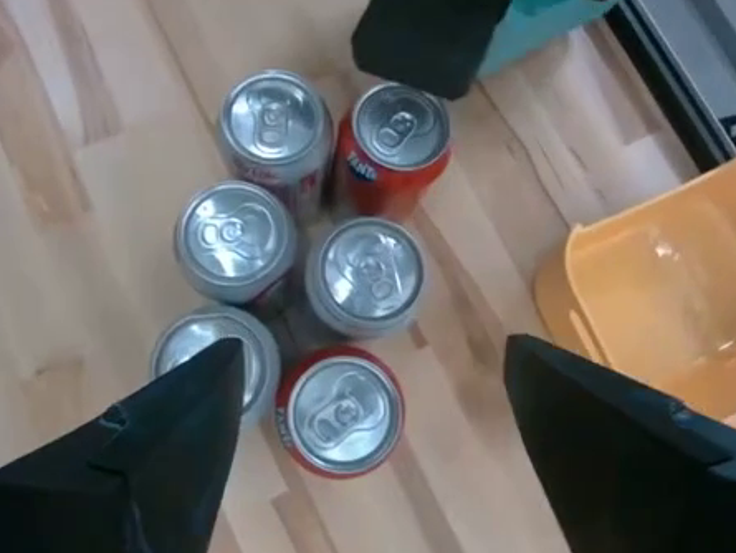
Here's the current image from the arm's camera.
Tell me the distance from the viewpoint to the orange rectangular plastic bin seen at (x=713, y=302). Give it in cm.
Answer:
roughly 42.8 cm
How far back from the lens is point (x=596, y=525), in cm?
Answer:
roughly 8.0 cm
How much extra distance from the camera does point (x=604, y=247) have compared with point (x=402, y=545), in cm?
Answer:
roughly 6.2 cm
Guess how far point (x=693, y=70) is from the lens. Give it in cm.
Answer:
roughly 151.1 cm
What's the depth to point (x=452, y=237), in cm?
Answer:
roughly 41.2 cm
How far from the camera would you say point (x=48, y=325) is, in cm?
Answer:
roughly 35.5 cm
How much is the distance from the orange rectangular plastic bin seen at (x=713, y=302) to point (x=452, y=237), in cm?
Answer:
roughly 20.9 cm
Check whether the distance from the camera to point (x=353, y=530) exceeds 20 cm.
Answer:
yes
